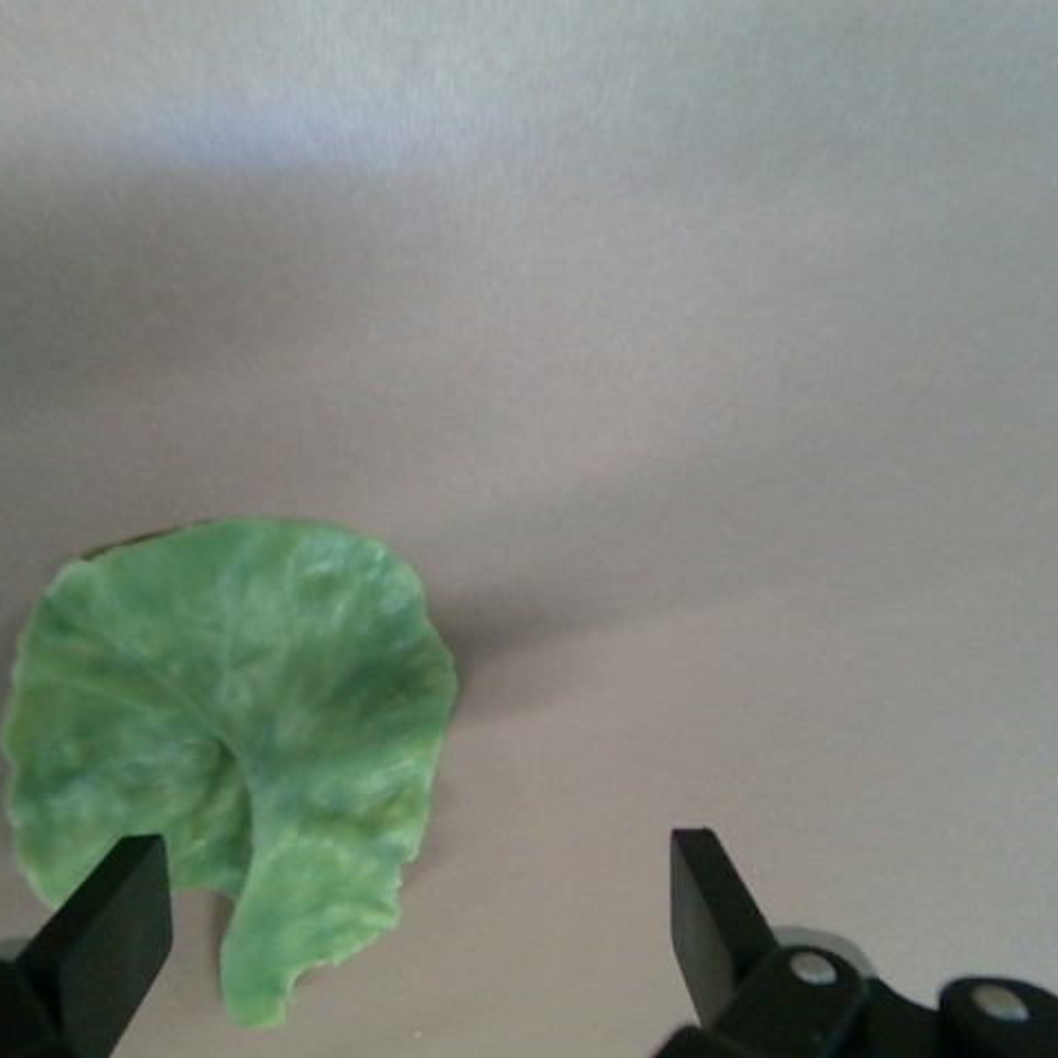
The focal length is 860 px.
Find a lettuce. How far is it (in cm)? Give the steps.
Pixel: (236, 684)
Opposite edges: (8, 712), (427, 806)
Span in pixels = √((427 - 8)² + (806 - 712)²) = 429 px
Actual span ≈ 10.8 cm
Distance from the camera = focal length × actual span / span in pixels = 860 × 10.8 / 429 = 21.7 cm
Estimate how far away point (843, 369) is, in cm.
21.7
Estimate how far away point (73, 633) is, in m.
0.195
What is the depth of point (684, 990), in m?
0.300
